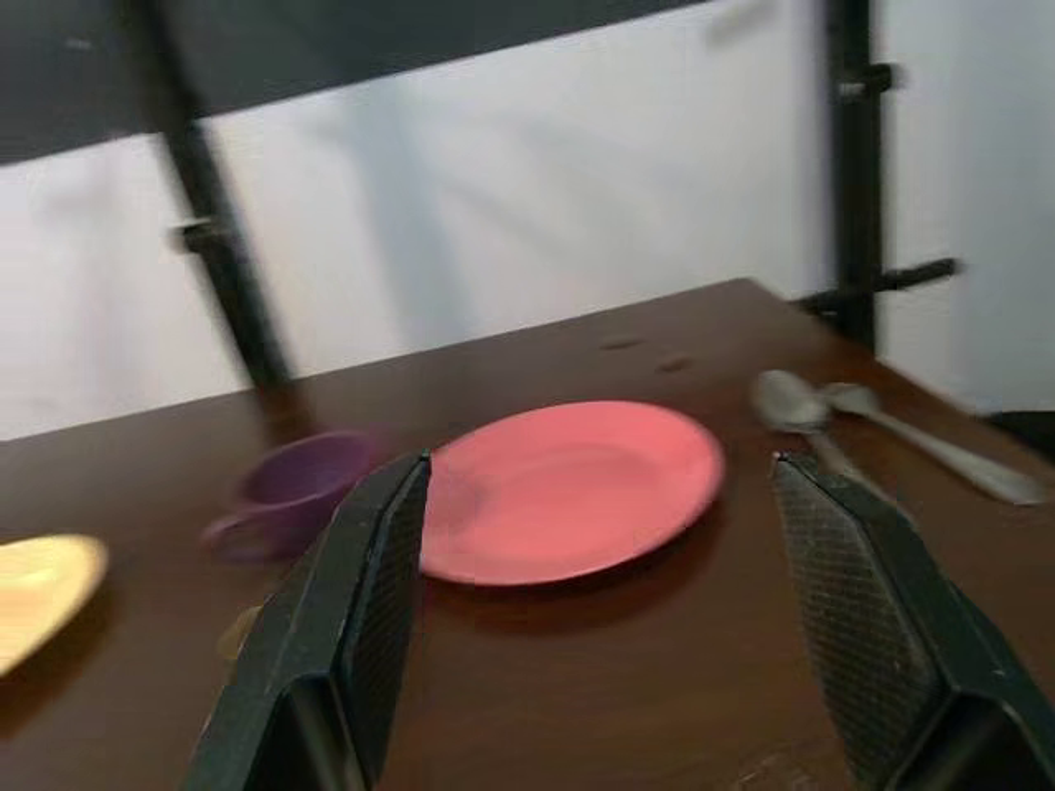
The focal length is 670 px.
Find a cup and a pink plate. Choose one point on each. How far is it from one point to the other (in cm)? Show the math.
Cup: pixel (287, 498), depth ≈ 41.0 cm
Pink plate: pixel (569, 490), depth ≈ 41.7 cm
Gap in the image plane ≈ 17.4 cm
Depth gap = 41.7 − 41.0 = 0.7 cm
Distance = √(gap in the image plane² + depth gap²) = √(17.4² + 0.7²) = 17.4 cm
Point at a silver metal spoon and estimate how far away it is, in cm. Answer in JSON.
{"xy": [1012, 486], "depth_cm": 33.1}
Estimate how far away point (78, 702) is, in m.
0.329
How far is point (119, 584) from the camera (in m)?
0.423
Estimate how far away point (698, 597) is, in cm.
30.7
